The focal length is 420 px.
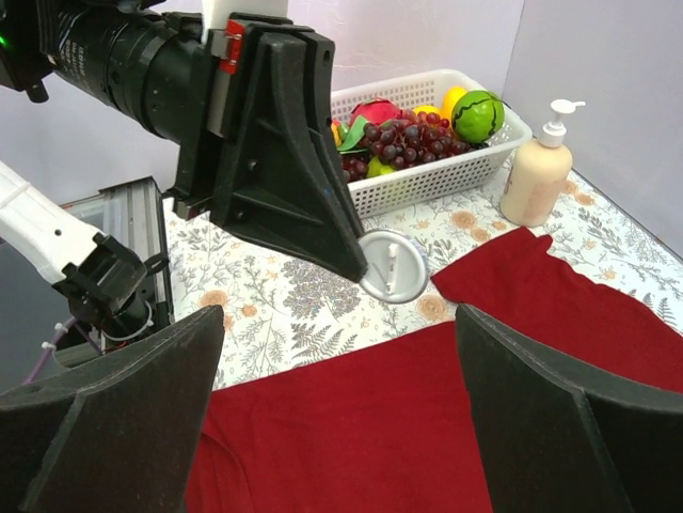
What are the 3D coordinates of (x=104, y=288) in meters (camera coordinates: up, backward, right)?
(-0.029, -0.459, -0.262)

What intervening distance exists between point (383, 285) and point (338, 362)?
31.7cm

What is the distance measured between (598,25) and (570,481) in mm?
792

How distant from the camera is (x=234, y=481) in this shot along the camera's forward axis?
16.98 inches

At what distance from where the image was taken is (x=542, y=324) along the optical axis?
0.537 metres

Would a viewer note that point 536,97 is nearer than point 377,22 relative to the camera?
No

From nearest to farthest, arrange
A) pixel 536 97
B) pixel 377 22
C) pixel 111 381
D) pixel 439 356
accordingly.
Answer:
pixel 111 381
pixel 439 356
pixel 377 22
pixel 536 97

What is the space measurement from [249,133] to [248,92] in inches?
0.72

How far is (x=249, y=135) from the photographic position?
19.3 cm

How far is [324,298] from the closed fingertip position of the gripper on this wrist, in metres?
0.437

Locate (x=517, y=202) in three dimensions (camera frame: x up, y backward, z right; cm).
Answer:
(8.9, -63.3, 26.5)

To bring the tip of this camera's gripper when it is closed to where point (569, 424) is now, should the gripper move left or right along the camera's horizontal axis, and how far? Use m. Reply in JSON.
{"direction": "right", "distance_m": 0.042}

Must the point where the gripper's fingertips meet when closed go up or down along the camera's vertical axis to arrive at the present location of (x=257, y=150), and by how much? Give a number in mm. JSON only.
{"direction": "up", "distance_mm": 73}

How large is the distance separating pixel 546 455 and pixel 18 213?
0.497 metres

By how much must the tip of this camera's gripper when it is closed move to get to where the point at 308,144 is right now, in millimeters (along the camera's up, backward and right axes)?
(74, -50, -14)

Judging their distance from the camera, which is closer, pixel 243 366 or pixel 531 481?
pixel 531 481

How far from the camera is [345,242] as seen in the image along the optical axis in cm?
21.4

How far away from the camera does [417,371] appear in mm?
505

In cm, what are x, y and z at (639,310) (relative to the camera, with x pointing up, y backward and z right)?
(-6.4, -53.9, 38.7)

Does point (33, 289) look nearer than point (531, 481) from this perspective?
No

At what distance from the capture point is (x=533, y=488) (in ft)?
0.291

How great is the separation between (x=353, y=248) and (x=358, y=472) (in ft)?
1.035

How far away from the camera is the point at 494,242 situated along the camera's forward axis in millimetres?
633

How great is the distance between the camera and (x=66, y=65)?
22.1 centimetres

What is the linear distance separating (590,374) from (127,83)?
0.748 ft

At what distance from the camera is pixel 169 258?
0.649m

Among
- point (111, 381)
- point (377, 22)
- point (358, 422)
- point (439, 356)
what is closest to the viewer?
point (111, 381)
